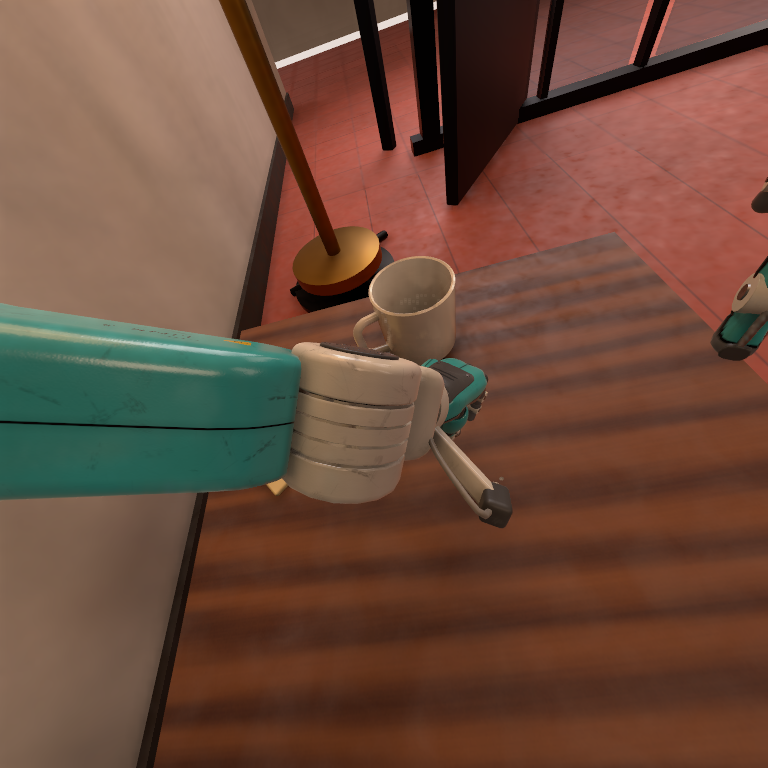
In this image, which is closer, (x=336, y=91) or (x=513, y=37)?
(x=513, y=37)

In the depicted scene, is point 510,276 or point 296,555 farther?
point 510,276

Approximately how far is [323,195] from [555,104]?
1.361 metres

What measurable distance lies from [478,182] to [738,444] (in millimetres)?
1578

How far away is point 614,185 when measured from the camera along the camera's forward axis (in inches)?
48.01

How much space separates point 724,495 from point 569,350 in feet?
0.613

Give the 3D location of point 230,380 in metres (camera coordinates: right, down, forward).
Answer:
(-0.048, -0.001, 0.094)

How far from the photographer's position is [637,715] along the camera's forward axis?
208 mm

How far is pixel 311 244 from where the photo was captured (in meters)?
1.242

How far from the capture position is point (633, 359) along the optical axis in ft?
1.121

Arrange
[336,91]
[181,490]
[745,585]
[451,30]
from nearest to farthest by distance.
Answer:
[181,490] < [745,585] < [451,30] < [336,91]

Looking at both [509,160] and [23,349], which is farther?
[509,160]

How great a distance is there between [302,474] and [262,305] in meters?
1.347

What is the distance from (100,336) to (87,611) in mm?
701

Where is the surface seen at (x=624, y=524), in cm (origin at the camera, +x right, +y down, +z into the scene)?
(21.3, 12.4, 26.5)

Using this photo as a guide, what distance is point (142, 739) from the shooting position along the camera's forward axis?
1.739 feet

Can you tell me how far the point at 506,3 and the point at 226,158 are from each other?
1.267 m

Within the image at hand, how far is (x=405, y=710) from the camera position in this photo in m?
0.234

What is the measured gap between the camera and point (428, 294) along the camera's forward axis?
0.409 meters

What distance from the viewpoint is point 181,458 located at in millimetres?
93

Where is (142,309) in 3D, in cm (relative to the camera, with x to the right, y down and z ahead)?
(-58.7, -18.1, 72.9)

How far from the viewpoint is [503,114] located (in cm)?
147.4

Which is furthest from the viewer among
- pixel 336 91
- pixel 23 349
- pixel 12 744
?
pixel 336 91
